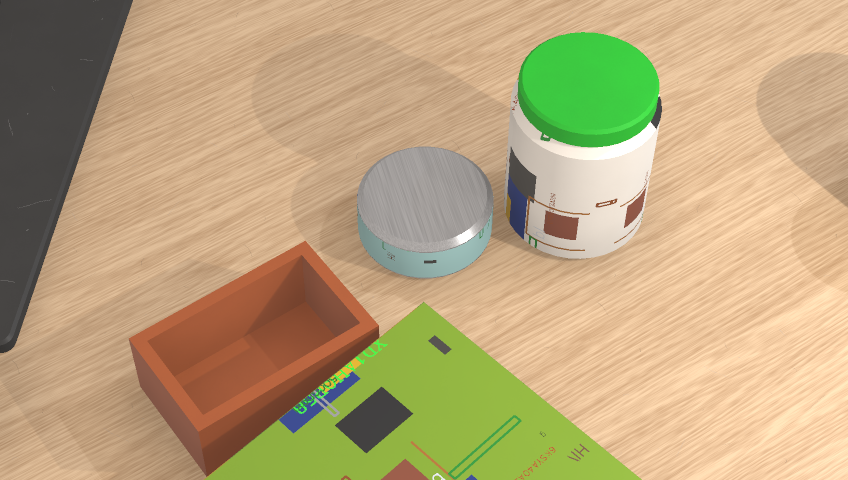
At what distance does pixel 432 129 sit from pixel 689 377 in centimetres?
24.9

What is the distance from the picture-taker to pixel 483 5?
1152 mm

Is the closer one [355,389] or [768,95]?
[355,389]

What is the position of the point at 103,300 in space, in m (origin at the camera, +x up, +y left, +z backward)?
(-0.037, 0.197, -0.990)

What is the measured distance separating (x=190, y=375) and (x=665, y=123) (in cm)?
36.4

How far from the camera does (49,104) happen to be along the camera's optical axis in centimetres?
107.4

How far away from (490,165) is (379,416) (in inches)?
9.59

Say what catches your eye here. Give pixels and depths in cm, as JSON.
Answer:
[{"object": "jar", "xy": [581, 144], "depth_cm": 92.6}, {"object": "can", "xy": [425, 212], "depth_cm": 98.9}]

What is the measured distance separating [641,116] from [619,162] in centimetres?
3.1

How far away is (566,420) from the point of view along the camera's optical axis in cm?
87.5

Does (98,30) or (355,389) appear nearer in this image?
(355,389)

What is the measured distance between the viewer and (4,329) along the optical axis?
961 mm

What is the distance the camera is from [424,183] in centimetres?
100.4

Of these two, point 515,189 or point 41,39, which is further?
point 41,39

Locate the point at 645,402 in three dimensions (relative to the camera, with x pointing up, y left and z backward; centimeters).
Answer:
(-9.6, -13.0, -94.7)

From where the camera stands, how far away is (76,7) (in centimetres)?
113.1

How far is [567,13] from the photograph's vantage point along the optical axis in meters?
1.148

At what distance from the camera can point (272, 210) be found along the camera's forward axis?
103.5 cm
